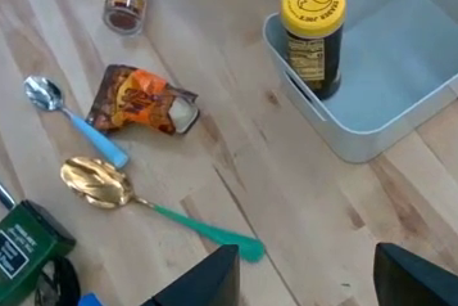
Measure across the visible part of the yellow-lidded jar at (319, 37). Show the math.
Actual size ≈ 4.2 cm
Edge pixels: (288, 37), (341, 37)
Size in pixels = 341 − 288 = 53 px
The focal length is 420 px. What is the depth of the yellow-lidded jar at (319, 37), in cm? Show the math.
Distance from the camera = focal length × actual size ÷ size in pixels = 420 × 4.2 ÷ 53 = 33.3 cm
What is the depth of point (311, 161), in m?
0.390
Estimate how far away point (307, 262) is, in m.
0.362
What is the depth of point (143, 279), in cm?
37.3
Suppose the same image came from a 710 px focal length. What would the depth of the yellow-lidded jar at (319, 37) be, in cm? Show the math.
Distance from the camera = focal length × actual size ÷ size in pixels = 710 × 4.2 ÷ 53 = 56.3 cm
